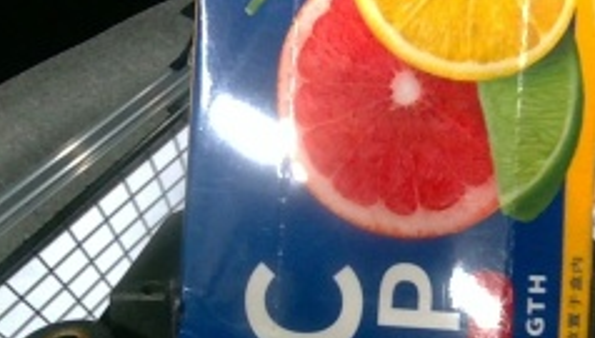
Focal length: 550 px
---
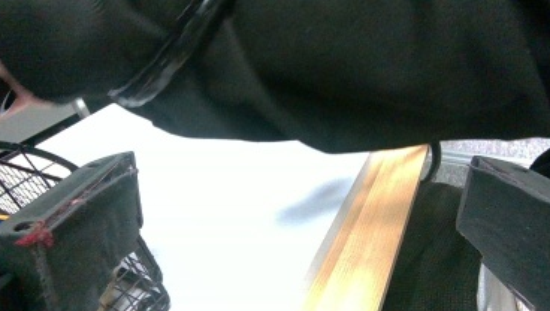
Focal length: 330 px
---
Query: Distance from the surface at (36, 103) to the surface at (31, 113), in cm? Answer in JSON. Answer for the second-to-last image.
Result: {"result_cm": 3.0}
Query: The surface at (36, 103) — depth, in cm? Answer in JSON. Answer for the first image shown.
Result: {"result_cm": 125.0}
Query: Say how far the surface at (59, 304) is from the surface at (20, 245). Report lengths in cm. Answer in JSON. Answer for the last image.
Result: {"result_cm": 1.4}
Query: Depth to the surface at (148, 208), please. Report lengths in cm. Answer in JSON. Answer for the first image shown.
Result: {"result_cm": 36.0}
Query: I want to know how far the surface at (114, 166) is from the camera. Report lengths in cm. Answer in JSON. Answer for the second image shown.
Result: {"result_cm": 7.9}
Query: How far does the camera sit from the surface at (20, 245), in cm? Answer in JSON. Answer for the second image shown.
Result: {"result_cm": 5.3}
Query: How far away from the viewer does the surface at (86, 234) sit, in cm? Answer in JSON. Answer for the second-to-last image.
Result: {"result_cm": 35.1}
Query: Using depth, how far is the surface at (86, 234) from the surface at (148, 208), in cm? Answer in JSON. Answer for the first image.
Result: {"result_cm": 4.2}
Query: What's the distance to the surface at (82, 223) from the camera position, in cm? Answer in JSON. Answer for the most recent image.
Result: {"result_cm": 6.5}
